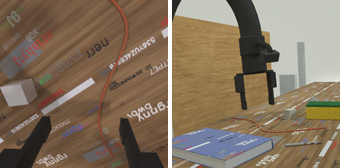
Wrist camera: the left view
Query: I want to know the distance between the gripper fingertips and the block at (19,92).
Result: Around 8.6 cm to the block at (19,92).
